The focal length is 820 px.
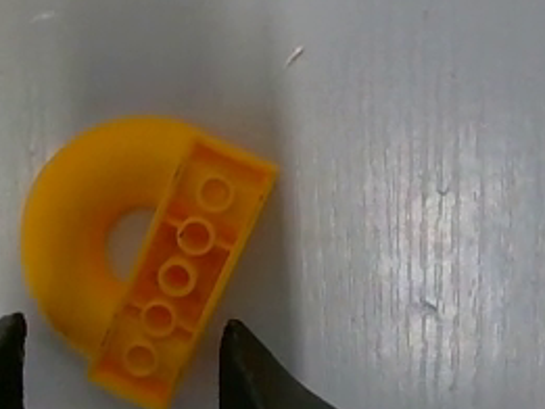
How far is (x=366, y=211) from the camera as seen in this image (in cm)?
14.9

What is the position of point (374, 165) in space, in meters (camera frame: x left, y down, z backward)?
(-0.017, -0.007, -0.148)

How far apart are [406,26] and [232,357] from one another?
6.4cm

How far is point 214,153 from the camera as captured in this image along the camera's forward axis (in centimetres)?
14.1

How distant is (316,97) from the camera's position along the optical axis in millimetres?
146

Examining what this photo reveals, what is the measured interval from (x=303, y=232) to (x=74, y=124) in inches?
1.80

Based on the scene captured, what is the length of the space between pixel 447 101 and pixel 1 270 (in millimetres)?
86

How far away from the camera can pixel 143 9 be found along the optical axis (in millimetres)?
142

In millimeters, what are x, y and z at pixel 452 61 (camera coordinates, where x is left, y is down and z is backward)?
(-30, -24, -145)

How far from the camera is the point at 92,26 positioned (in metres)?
0.14

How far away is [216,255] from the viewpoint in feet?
0.46

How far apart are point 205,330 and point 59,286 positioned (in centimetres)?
2.8

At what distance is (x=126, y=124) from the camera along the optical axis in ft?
0.47

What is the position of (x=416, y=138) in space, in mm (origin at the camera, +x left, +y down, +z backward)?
(-24, -11, -147)

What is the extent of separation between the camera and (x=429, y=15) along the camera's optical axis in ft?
0.47

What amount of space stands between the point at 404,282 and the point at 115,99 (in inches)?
2.41

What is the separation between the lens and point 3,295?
14.9 cm

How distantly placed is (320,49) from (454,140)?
1.10 inches
